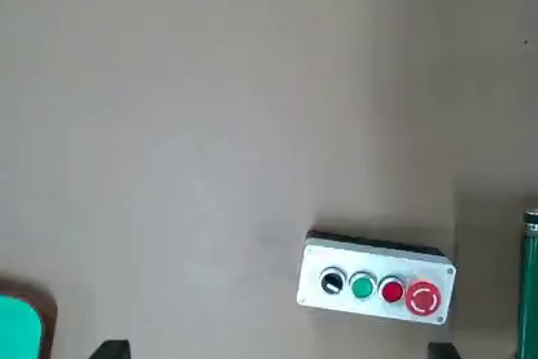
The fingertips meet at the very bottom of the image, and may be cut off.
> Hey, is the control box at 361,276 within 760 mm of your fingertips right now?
yep
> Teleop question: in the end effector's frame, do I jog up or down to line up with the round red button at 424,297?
down
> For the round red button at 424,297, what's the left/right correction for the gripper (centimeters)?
right by 12.6 cm
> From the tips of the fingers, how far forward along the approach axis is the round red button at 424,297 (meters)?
0.375 m
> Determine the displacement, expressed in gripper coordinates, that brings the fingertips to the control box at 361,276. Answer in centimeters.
right by 5.8 cm; down by 9.7 cm; forward by 38.7 cm
